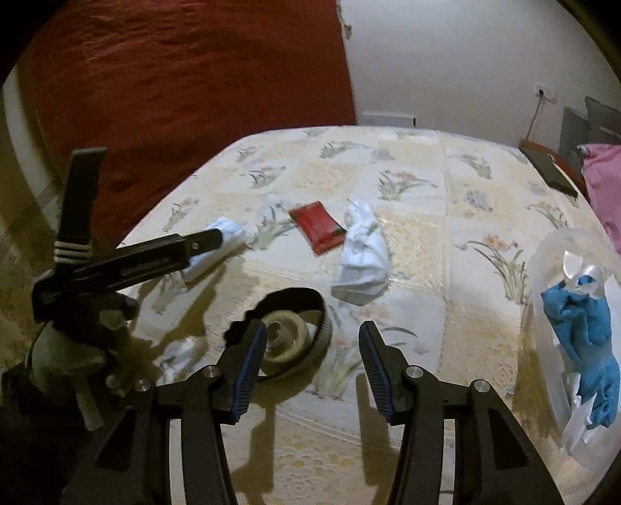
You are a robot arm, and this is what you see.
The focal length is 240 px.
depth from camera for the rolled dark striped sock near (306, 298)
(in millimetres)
I'd say 163 millimeters.
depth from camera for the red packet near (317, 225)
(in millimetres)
I'd say 228 millimeters.
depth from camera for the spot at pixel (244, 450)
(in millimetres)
I'd say 113 millimeters.
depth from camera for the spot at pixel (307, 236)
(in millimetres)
I'd say 229 millimeters.
